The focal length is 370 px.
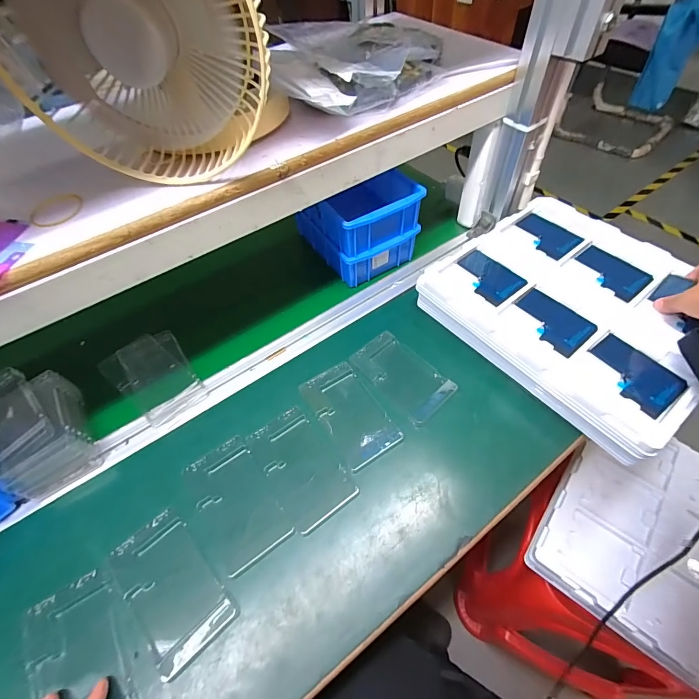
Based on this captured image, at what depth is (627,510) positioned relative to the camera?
0.573m

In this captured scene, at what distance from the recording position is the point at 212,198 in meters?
0.332

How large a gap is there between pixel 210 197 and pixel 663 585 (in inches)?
29.46

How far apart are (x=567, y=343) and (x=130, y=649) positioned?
0.530 metres

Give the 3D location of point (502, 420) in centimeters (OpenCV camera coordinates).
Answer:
(18.3, 8.4, 43.8)

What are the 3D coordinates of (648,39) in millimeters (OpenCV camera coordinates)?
(1559, -1619, 1914)

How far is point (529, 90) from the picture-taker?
457mm

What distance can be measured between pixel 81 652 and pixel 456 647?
86.8 cm

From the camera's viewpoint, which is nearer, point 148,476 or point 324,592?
point 324,592

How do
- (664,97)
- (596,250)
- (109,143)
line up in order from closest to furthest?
(109,143), (596,250), (664,97)

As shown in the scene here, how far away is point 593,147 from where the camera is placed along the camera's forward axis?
207.6 cm

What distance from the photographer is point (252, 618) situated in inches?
13.06

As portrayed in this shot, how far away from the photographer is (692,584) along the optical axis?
0.507m

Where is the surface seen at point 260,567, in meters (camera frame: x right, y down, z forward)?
(-0.085, 0.209, 0.352)

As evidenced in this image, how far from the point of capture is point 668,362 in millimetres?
403

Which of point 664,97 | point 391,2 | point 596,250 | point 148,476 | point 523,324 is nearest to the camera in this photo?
point 148,476

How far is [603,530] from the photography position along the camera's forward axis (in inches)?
21.90

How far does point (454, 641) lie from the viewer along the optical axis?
0.886m

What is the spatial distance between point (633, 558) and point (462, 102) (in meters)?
0.668

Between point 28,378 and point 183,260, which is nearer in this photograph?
point 183,260

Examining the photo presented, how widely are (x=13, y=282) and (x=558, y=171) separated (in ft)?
8.716

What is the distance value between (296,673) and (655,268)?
609mm

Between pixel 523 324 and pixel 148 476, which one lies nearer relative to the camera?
pixel 148 476
